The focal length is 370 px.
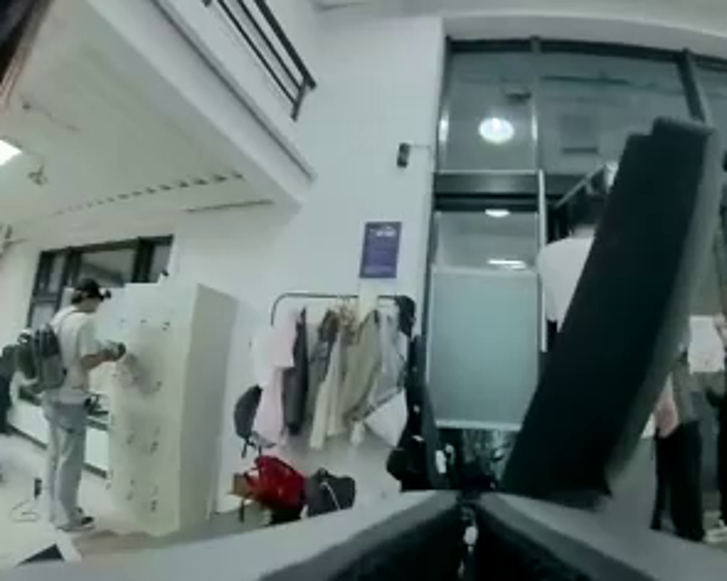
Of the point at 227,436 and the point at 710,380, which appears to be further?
the point at 227,436

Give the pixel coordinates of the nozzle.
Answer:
[627, 299]

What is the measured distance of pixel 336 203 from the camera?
124.38 inches

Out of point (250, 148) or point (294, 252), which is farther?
point (294, 252)

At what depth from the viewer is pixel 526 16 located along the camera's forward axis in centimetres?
305.2

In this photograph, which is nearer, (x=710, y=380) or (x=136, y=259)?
(x=710, y=380)

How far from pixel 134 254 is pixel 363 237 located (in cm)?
325.3

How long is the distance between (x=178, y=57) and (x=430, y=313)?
2.417m

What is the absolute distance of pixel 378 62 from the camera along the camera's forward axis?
3476mm

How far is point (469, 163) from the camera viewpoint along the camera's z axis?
322.8 centimetres

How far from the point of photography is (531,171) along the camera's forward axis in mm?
2923

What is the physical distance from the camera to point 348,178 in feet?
10.468

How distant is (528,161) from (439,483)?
276.9cm

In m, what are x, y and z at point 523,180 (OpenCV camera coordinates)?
(1.320, -0.960, 2.898)

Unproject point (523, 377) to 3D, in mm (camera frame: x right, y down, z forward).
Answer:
(1191, 670, 2576)

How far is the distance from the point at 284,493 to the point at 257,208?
93.96 inches

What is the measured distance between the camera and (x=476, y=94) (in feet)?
11.283

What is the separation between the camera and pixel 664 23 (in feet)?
8.181
